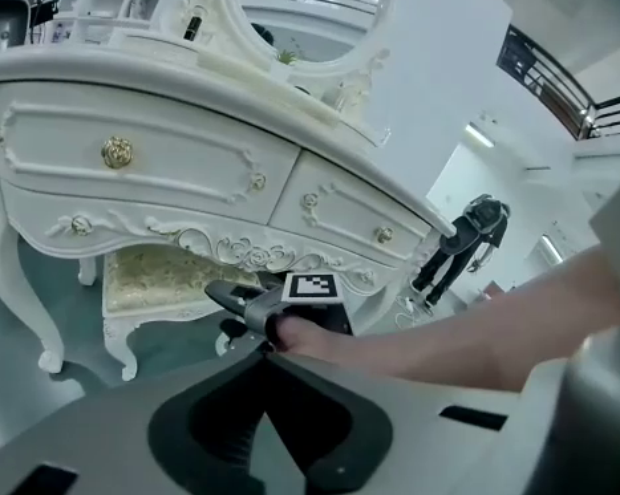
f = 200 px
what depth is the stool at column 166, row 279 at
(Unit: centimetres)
Somewhere near 31.2 cm.
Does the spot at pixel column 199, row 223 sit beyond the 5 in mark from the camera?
yes
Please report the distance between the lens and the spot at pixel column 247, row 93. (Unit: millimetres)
Its depth is about 159 mm.
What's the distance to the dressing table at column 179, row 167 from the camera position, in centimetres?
I'd estimate 17.8 cm.
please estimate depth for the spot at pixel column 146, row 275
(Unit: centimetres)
It's about 28.8 cm away.
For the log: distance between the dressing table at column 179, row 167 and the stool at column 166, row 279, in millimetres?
They're about 237 mm apart.
